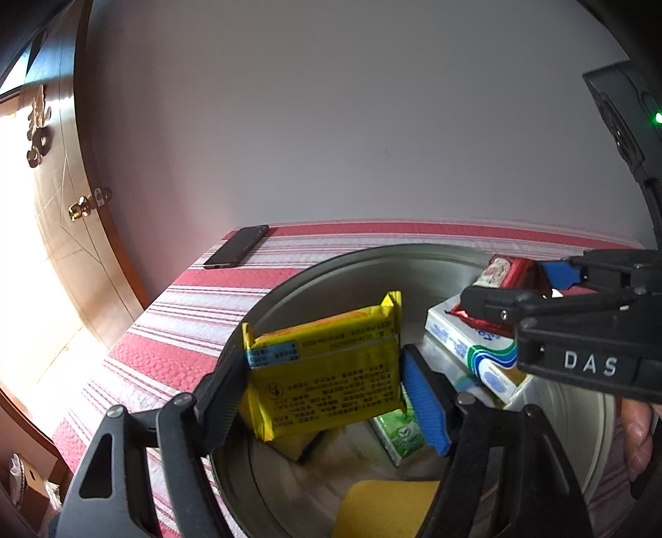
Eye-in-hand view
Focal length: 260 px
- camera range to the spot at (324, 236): 44.2 cm
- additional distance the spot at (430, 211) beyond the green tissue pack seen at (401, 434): 33.0 cm
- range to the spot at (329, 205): 49.1 cm
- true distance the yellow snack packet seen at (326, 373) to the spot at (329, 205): 43.5 cm
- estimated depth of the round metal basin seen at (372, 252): 23.4 cm
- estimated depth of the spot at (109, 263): 57.2 cm
